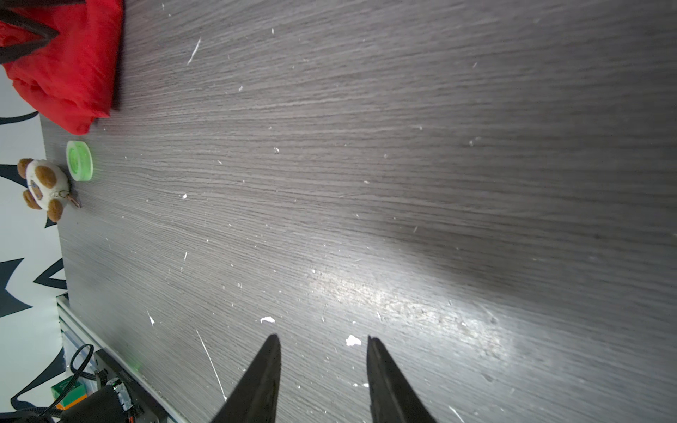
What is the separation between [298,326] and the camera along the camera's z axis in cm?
17.8

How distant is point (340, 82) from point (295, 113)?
3.4 centimetres

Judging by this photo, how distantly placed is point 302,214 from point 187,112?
0.460 feet

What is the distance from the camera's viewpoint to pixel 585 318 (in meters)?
0.099

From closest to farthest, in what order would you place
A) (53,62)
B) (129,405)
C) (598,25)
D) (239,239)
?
1. (598,25)
2. (239,239)
3. (53,62)
4. (129,405)

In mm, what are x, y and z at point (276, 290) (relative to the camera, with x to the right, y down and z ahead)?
(-37, 56, 185)

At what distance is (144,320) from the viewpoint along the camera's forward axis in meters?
0.308

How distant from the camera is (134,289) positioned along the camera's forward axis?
0.310 metres

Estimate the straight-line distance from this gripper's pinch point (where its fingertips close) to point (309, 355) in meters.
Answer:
0.096

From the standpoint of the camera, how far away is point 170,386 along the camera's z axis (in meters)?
0.297

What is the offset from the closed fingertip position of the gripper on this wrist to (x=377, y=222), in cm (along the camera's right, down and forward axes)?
(3.2, -4.6, 4.3)

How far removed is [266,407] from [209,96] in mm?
202

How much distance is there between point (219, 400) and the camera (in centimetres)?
24.6

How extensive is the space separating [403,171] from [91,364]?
59.0 cm

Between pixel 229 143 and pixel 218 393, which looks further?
pixel 218 393

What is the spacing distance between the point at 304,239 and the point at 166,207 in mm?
170

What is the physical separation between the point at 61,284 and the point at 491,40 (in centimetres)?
77.3

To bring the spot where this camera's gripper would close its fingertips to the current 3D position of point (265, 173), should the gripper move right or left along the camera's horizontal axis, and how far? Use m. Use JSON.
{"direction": "left", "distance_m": 0.042}

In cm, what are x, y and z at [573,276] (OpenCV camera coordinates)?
(10.4, 2.4, 9.9)

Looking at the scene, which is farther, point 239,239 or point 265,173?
point 239,239

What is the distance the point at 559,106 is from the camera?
94mm

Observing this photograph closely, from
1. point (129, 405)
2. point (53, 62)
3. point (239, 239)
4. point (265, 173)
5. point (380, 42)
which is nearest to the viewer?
point (380, 42)

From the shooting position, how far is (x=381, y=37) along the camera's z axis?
0.404 feet

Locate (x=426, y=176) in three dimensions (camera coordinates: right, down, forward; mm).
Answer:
(52, -18, 122)

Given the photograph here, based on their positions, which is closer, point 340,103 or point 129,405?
point 340,103

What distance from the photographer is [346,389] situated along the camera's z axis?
0.165 meters

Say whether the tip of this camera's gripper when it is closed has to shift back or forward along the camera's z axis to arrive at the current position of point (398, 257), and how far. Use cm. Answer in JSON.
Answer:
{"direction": "forward", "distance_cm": 4.0}
